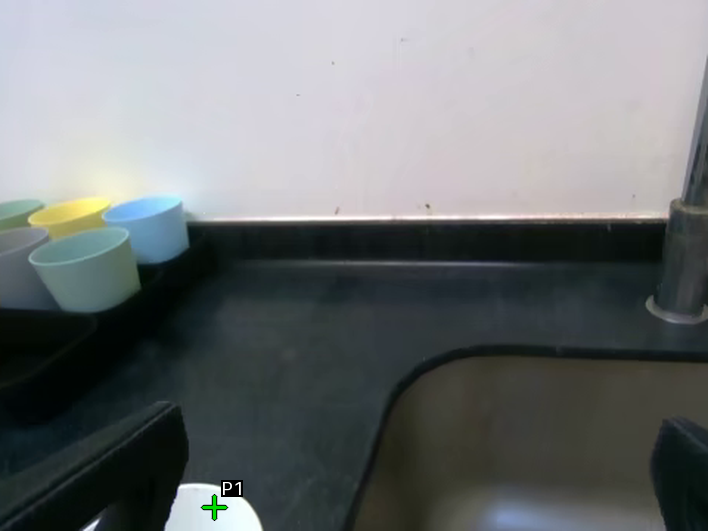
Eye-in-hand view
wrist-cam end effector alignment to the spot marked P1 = Left: 79 millimetres / down: 88 millimetres
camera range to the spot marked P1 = 178 millimetres
